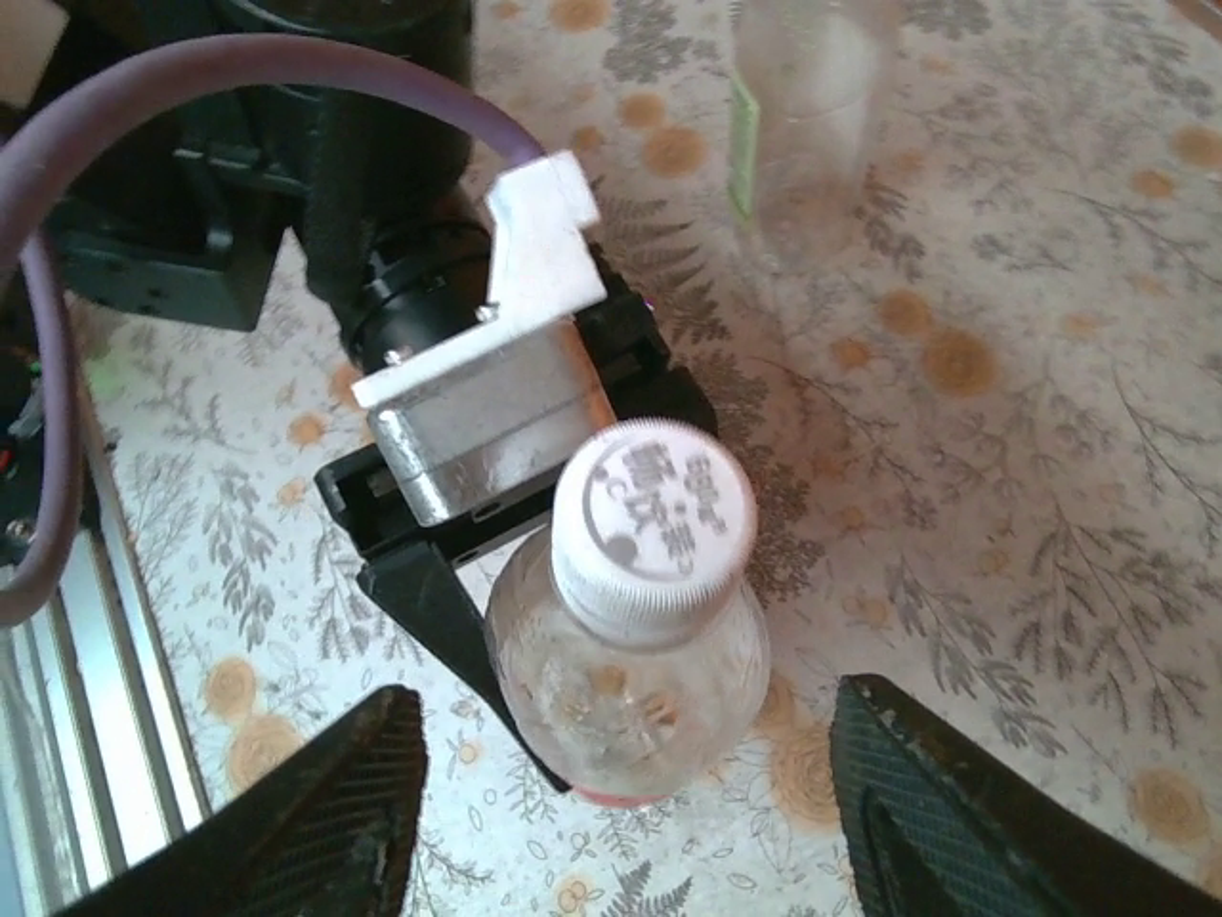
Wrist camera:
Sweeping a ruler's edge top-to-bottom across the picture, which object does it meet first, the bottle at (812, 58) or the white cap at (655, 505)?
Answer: the bottle
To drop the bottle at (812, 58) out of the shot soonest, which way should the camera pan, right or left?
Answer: left
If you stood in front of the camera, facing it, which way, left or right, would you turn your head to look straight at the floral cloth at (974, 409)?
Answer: left
